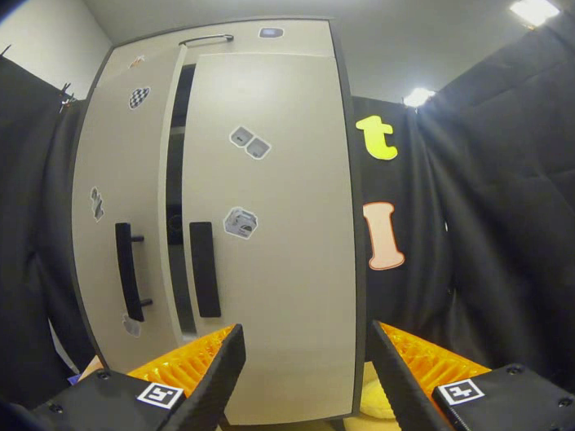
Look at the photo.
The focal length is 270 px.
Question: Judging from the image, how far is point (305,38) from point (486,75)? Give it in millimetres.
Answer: The Euclidean distance from point (305,38) to point (486,75) measures 834 millimetres.

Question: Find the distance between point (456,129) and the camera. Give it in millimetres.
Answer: Point (456,129) is at a depth of 924 millimetres.

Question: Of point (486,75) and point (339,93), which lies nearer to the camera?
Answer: Checking point (486,75) against point (339,93), the one with less depth is point (339,93).

